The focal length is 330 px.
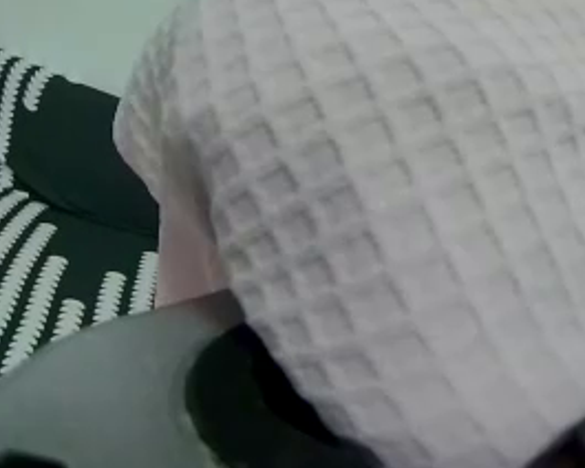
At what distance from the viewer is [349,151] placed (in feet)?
0.20

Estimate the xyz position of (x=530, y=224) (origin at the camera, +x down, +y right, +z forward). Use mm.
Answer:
(1, 43, 53)

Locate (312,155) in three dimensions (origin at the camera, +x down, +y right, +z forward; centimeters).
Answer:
(-1.4, 0.3, 6.5)

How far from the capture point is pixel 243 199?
0.08 metres

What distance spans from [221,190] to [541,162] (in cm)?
6.8

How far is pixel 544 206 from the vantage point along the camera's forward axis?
0.05 m

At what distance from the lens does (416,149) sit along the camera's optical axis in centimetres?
5.7

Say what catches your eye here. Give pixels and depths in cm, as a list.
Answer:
- cloth (405, 224): 6.0 cm

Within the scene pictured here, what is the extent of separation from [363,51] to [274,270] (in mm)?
48

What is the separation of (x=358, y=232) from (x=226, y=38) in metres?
0.05

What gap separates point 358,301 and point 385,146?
30 mm

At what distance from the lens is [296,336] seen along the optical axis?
0.249ft

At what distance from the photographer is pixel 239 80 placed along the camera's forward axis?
70mm

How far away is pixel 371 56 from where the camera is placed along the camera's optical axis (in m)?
0.06

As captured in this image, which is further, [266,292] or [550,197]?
[266,292]

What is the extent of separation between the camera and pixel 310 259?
0.07 meters
